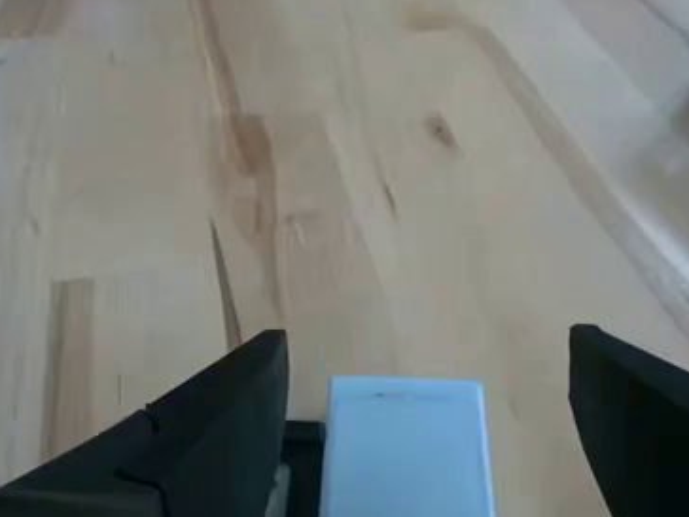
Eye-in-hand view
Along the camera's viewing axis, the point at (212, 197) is 19.5 centimeters out.
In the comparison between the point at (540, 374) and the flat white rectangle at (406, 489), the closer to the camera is the flat white rectangle at (406, 489).
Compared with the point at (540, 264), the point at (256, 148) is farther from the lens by 3.1 centimeters.
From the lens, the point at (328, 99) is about 23.1 centimeters away.
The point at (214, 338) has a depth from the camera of 16.2 centimeters.
